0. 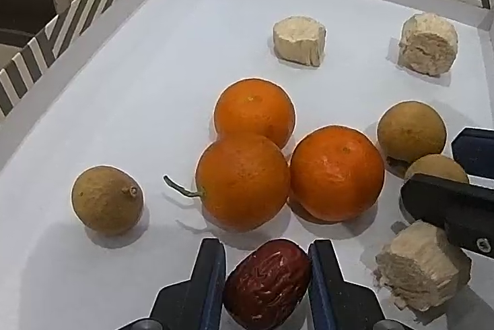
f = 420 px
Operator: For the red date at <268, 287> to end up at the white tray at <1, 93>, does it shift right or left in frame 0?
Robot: left
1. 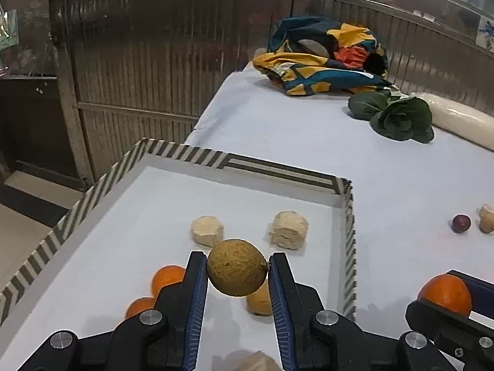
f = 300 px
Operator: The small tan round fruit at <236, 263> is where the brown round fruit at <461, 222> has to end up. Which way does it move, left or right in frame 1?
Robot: left
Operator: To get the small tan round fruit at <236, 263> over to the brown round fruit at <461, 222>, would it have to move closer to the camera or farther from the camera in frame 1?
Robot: farther
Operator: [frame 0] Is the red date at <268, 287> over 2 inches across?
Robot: no
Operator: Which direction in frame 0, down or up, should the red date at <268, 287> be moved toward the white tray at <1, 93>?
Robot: up
